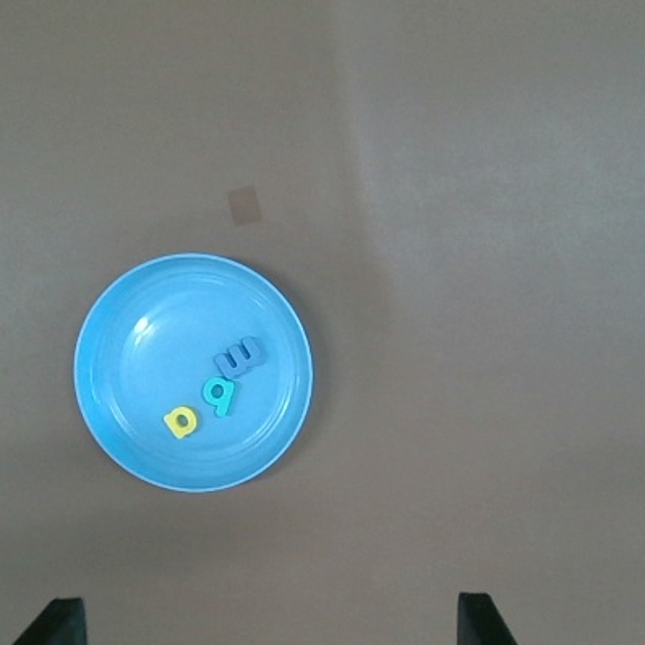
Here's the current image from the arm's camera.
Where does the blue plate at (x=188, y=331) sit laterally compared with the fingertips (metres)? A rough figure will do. 0.10 left
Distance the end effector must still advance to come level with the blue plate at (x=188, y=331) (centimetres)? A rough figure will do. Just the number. 38
